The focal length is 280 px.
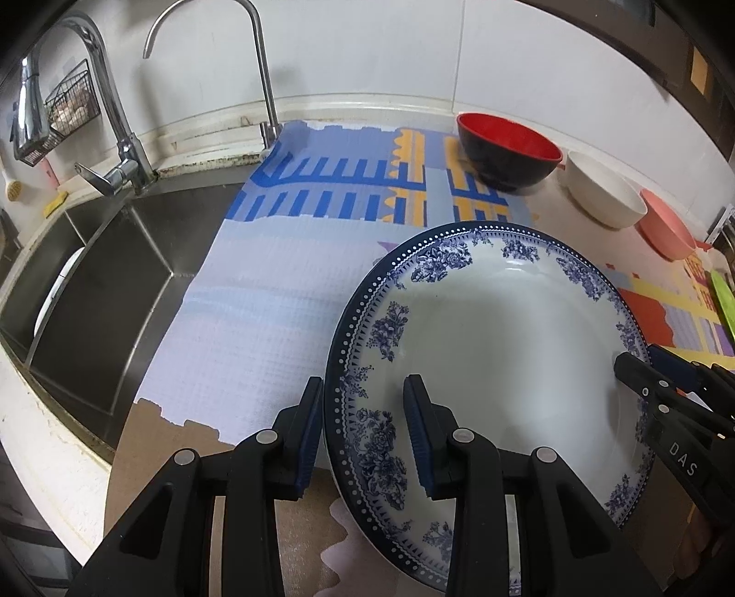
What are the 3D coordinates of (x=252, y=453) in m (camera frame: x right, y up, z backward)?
(-0.032, -0.040, -0.069)

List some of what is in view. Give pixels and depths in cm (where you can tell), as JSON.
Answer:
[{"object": "steel sink", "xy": [92, 285]}, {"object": "patterned counter mat", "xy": [275, 294], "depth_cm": 18.5}]

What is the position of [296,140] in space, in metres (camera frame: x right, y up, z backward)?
(-0.083, 0.210, -0.292)

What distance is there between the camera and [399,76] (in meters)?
0.267

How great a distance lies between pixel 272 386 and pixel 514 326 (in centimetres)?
14.3

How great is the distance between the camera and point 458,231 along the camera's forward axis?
0.159 metres

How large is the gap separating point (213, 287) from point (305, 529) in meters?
0.175

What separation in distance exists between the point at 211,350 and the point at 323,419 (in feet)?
0.330

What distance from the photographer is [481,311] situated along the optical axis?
0.151m

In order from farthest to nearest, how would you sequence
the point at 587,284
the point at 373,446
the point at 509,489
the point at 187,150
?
the point at 187,150 → the point at 587,284 → the point at 373,446 → the point at 509,489

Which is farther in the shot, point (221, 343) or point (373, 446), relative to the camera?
point (221, 343)

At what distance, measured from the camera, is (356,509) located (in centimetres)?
8.6

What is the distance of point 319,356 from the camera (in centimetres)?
15.9

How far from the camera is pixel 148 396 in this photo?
0.471ft

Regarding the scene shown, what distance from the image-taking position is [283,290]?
18.6cm

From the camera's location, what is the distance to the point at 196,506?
0.051 m

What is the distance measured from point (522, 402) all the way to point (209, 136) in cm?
51.4

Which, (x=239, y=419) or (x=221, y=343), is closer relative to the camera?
(x=239, y=419)
